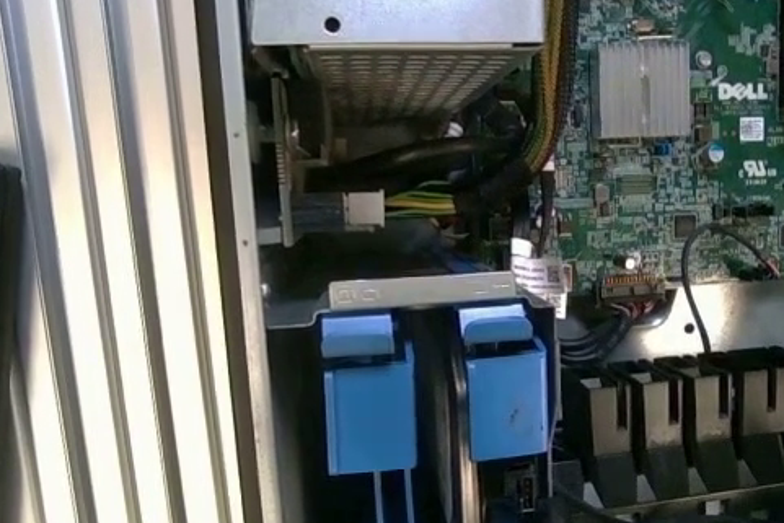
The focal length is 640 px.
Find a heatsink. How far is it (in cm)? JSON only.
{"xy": [641, 96], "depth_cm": 28.3}
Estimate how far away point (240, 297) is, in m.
0.129
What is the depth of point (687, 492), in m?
0.231
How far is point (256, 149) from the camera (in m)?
0.139
